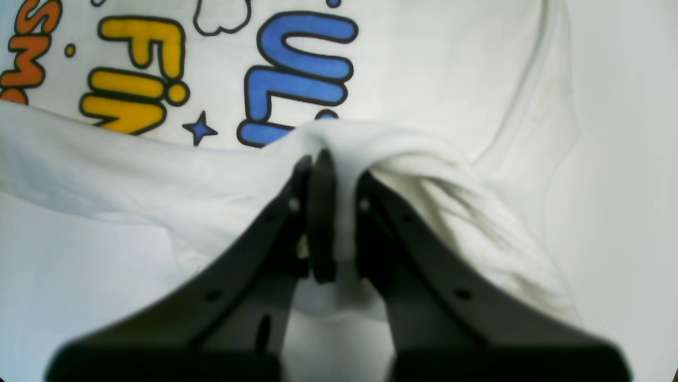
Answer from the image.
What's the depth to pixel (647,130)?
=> 0.178 meters
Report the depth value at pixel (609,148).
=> 0.180 meters
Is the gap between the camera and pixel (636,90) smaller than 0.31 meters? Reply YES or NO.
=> YES
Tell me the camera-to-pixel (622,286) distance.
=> 0.176 meters
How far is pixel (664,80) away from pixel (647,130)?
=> 0.035 meters
